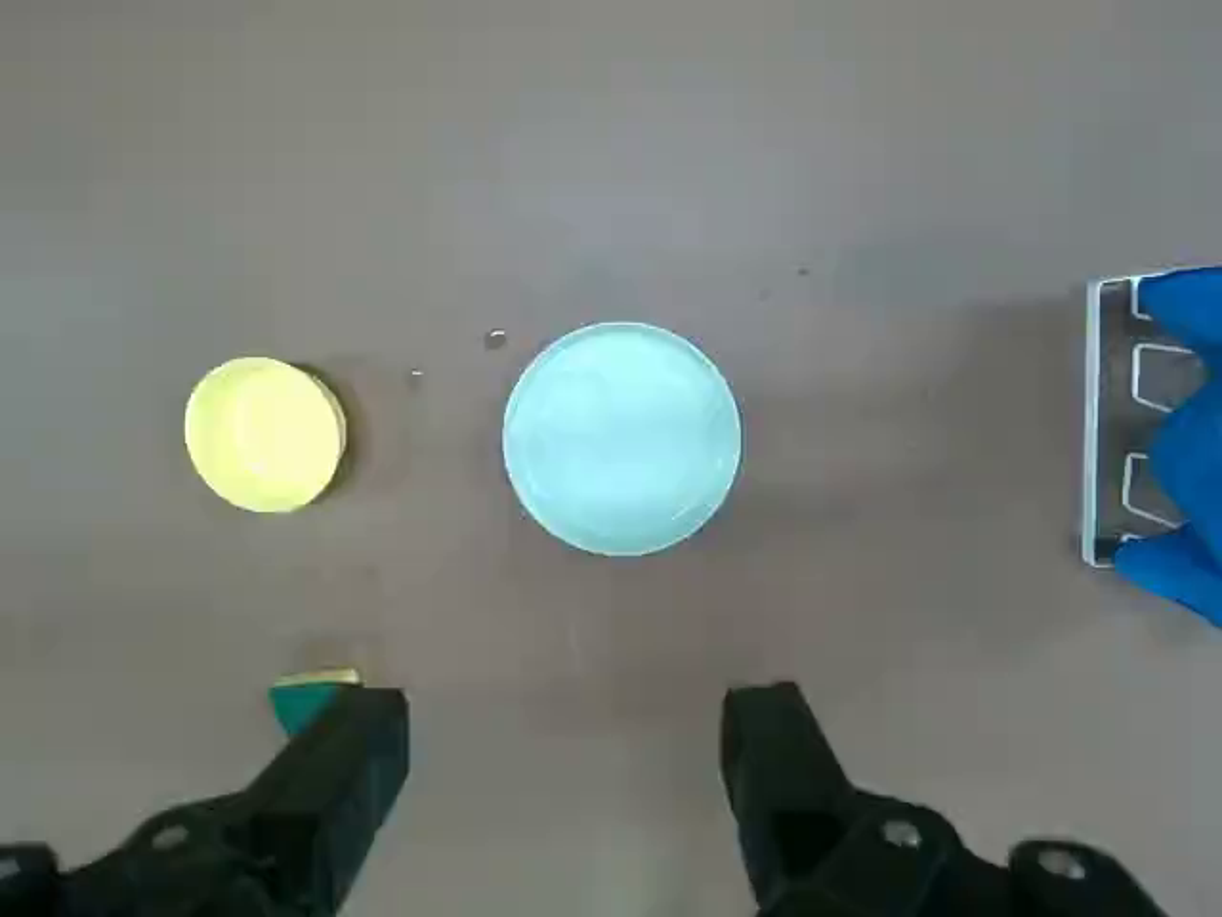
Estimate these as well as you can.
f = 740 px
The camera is 0.58 meters above the work surface.
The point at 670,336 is 0.02 meters above the work surface.
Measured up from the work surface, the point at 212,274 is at 0.00 meters.
